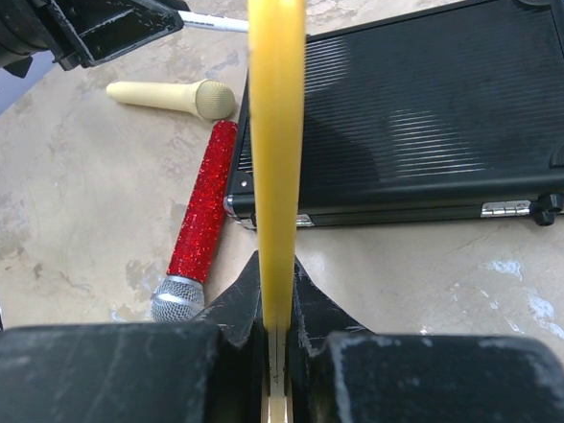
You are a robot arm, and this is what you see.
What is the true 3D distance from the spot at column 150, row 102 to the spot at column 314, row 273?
Approximately 33.9cm.
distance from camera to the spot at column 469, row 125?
Approximately 29.2cm.
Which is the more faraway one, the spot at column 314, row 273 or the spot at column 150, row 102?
The spot at column 150, row 102.
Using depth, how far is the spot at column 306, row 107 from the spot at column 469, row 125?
Approximately 14.3cm.
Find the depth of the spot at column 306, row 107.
Approximately 35.9cm.
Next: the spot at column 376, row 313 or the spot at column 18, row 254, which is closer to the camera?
The spot at column 376, row 313.
